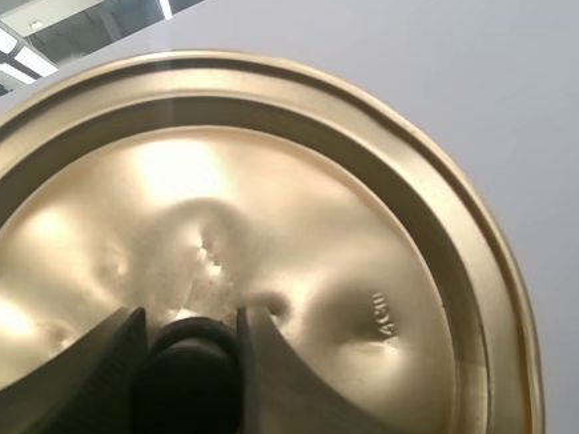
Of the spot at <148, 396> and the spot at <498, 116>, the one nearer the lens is the spot at <148, 396>.
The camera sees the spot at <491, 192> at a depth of 29.0 centimetres.
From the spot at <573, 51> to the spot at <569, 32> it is 1.3 centimetres.
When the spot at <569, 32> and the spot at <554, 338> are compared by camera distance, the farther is the spot at <569, 32>.
